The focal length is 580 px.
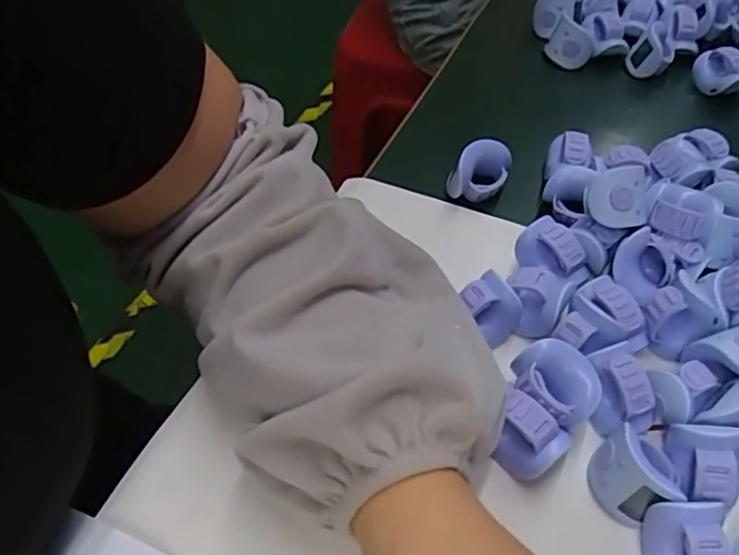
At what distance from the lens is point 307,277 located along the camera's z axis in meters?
0.233

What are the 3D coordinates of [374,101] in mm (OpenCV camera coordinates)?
(11, -291, 996)

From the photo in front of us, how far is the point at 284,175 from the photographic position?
0.873 feet

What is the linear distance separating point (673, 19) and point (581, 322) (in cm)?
31.7

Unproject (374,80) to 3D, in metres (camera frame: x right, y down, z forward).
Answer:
(0.011, -0.319, 0.979)

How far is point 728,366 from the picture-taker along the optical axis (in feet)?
0.797

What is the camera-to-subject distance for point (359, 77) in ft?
3.264

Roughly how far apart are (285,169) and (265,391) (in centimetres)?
10.1

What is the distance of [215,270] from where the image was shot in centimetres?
25.4

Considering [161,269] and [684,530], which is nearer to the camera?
[684,530]

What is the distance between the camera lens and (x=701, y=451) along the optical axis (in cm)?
22.0

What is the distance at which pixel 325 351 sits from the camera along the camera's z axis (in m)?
0.218

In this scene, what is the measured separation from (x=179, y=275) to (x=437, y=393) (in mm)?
136

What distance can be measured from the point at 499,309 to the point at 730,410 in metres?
0.111

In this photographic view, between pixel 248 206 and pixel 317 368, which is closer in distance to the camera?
pixel 317 368

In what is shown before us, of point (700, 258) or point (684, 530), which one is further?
point (700, 258)

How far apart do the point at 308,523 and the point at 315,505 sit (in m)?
0.047

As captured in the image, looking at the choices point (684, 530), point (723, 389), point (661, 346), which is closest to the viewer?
point (684, 530)

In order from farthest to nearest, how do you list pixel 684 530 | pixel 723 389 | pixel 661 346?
pixel 661 346, pixel 723 389, pixel 684 530

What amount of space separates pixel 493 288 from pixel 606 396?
2.89 inches

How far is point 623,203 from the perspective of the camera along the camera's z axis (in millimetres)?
286

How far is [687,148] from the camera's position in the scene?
0.342 meters

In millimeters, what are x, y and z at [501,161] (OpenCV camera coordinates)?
(82, -71, 357)
